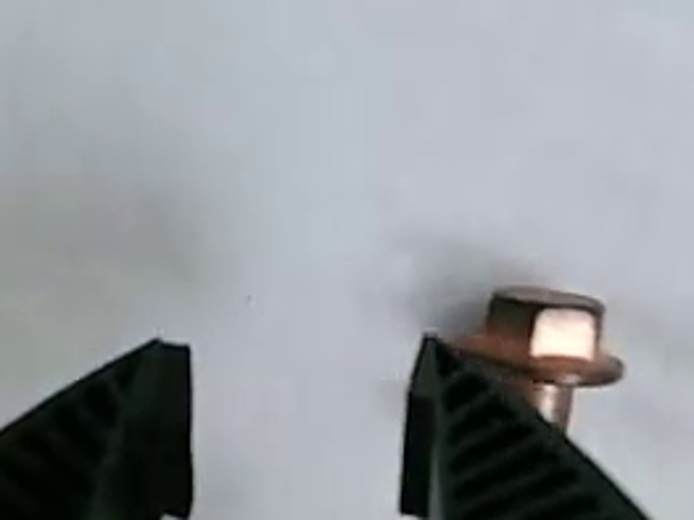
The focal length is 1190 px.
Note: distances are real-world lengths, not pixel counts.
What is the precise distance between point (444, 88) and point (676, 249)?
3.8 cm

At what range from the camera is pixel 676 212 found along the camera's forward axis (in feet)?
0.540

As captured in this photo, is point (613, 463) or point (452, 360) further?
point (613, 463)

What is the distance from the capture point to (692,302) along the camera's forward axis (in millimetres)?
165

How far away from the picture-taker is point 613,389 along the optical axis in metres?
0.165

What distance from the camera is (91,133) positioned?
165mm

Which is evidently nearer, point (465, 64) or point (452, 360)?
point (452, 360)

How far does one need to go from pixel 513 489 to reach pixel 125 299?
7.4 centimetres

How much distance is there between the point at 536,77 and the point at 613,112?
11 mm

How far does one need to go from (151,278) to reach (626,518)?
0.267 feet

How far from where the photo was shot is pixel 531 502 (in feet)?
0.352

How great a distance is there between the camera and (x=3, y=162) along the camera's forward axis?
16.5cm

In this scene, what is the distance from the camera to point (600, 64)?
16.4 cm

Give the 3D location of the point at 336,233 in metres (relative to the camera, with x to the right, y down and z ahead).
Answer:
(-0.001, -0.004, 0.165)

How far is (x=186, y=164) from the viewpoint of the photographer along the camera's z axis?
0.541 feet

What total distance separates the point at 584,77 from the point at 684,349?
0.128ft

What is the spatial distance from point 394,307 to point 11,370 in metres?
0.055

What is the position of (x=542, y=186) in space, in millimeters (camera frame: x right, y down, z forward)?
(26, -10, 165)

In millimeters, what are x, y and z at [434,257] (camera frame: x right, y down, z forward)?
(12, 0, 165)

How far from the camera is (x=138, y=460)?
121 millimetres

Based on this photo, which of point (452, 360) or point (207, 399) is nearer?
point (452, 360)
